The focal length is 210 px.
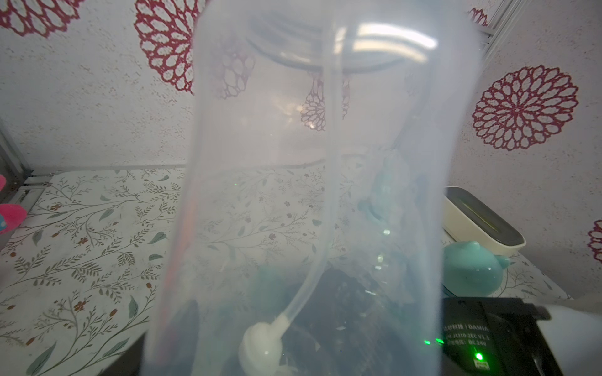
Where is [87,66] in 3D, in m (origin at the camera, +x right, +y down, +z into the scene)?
(-0.381, -0.215, 0.403)

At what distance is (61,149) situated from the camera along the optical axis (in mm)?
477

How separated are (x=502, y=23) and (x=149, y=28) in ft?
3.013

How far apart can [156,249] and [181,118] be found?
29.1 centimetres

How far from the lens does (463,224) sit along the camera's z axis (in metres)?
0.546

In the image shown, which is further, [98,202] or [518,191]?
[518,191]

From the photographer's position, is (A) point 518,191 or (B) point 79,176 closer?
(B) point 79,176

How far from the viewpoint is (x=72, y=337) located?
28.0 cm

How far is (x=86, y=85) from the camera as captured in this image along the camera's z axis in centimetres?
41.9

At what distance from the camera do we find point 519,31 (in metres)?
0.583

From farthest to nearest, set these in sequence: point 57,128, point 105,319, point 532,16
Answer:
point 532,16 > point 57,128 > point 105,319

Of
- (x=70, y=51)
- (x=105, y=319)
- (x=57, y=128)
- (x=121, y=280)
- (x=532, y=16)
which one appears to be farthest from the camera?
(x=532, y=16)

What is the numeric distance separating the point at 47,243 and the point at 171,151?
0.284 metres

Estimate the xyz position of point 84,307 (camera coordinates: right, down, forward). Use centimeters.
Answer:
(-29.4, 16.7, 30.6)

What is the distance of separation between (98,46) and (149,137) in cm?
18.3

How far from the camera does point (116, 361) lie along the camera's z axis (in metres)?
0.061

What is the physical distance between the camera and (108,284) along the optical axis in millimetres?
332

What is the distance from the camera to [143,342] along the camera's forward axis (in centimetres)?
7.1

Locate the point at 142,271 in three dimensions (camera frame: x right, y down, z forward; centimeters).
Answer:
(-24.2, 13.6, 35.6)

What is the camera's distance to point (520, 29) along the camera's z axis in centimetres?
58.0

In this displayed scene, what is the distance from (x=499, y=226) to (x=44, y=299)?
921mm

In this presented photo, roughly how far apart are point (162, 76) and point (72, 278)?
1.249 ft

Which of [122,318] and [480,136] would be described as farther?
[480,136]
